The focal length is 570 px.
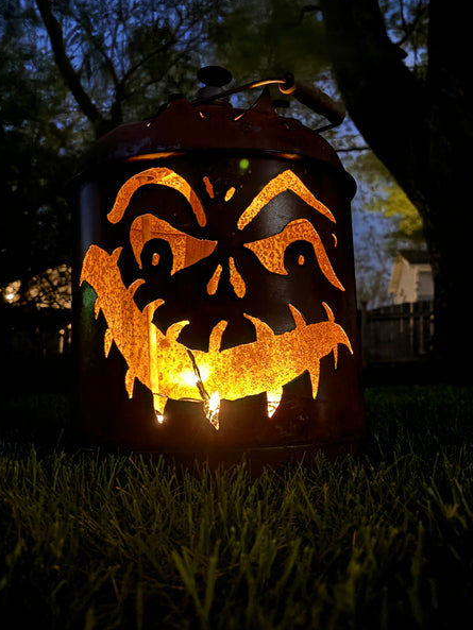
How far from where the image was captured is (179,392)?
6.54 ft

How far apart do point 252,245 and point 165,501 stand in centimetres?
89

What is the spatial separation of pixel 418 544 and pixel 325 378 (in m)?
0.85

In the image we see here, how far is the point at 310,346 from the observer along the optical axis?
6.76 ft

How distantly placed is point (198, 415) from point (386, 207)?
19.8 metres

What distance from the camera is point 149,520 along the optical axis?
159cm

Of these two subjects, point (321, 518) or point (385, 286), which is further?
point (385, 286)

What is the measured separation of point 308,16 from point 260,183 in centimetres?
808

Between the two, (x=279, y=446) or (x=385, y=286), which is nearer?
(x=279, y=446)

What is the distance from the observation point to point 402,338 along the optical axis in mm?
13974

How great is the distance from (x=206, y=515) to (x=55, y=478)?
24.8 inches

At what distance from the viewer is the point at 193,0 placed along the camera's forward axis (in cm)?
708

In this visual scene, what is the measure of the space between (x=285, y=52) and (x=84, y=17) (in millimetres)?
2779

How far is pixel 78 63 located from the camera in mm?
9347

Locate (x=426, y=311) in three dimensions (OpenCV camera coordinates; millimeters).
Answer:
(4651, -88, 14027)

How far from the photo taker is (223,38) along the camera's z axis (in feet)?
25.3

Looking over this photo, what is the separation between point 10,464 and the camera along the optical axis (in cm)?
211

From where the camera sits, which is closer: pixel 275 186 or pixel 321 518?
pixel 321 518

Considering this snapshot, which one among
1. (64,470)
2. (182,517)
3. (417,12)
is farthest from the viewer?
(417,12)

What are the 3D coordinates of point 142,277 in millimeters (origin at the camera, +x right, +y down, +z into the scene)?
(-332, -133, 2017)

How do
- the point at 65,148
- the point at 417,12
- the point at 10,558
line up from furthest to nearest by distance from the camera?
the point at 417,12
the point at 65,148
the point at 10,558

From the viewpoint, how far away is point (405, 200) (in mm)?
18936

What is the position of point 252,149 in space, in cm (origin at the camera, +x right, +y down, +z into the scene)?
(6, -59, 201)
